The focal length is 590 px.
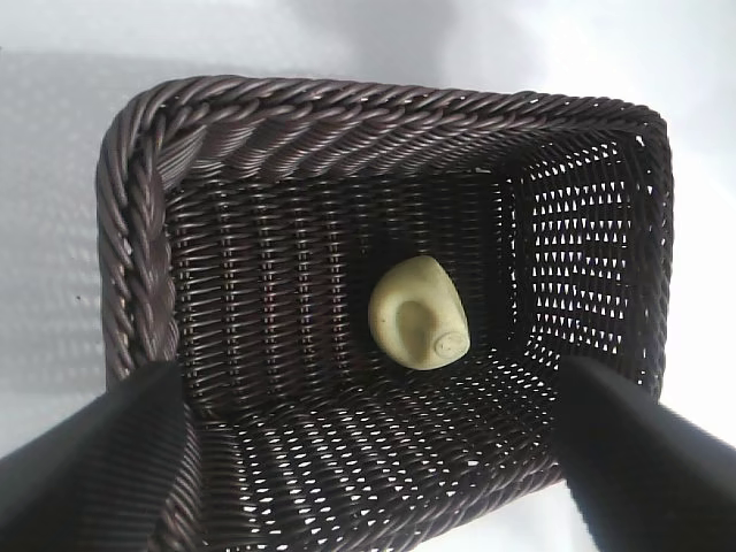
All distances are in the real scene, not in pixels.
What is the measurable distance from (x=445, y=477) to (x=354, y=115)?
0.546 ft

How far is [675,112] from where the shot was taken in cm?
50.2

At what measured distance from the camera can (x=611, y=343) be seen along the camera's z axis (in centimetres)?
33.4

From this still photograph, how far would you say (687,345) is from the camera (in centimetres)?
54.9

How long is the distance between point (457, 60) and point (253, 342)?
21.5 centimetres

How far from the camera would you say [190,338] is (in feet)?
0.935

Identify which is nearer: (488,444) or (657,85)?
(488,444)

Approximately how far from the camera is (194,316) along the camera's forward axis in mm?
285

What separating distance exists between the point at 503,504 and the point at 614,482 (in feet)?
0.607

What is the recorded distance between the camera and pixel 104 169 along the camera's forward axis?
17.6cm

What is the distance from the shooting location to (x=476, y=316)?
0.374 meters

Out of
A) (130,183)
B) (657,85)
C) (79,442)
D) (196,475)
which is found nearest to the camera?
(79,442)

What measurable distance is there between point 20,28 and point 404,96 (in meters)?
0.167

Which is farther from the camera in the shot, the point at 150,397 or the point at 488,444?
the point at 488,444

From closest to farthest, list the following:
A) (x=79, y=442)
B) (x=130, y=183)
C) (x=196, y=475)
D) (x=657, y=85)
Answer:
(x=79, y=442) → (x=130, y=183) → (x=196, y=475) → (x=657, y=85)

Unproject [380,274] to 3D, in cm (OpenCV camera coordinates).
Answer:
(0.3, 0.8, 33.6)

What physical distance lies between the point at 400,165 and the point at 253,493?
6.82 inches

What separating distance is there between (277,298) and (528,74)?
23.7 centimetres

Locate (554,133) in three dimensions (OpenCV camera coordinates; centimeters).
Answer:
(8.3, -5.9, 27.6)

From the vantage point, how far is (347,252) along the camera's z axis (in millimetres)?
324

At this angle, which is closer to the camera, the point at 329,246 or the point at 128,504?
the point at 128,504

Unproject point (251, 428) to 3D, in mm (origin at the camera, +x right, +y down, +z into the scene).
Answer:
(-61, 83, 294)

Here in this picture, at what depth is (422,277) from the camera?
0.320 metres
